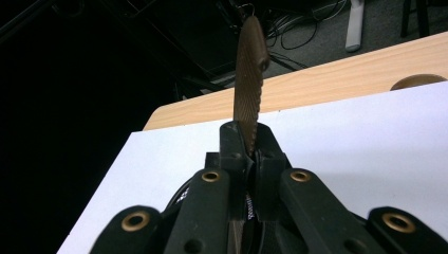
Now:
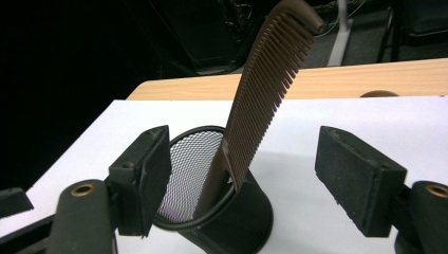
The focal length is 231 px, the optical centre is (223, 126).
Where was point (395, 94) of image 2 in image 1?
[438, 78]
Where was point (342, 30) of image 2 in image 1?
[355, 5]
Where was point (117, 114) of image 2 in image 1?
[135, 149]
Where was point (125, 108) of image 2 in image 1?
[142, 141]
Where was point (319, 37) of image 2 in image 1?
[330, 19]
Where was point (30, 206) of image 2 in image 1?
out of view
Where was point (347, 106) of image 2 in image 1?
[378, 103]
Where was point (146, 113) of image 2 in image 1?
[162, 143]
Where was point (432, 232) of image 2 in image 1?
on the gripper
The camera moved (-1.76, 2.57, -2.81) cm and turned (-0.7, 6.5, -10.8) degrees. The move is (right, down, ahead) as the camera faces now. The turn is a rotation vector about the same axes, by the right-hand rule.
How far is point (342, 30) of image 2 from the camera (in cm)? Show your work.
Same point in image 1: (355, 5)
Lens distortion: small
Corrected for the turn = (355, 5) rotated by (0.7, -6.5, 10.8) degrees = (342, 32)
Disparity in y = 32 - 30 = 2 px, too small to triangulate
Depth by eye: about 144.0 cm
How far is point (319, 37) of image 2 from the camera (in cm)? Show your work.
Same point in image 1: (330, 19)
Lens distortion: small
Corrected for the turn = (330, 19) rotated by (0.7, -6.5, 10.8) degrees = (317, 40)
Disparity in y = 40 - 37 = 3 px, too small to triangulate
Depth by eye: about 156.5 cm
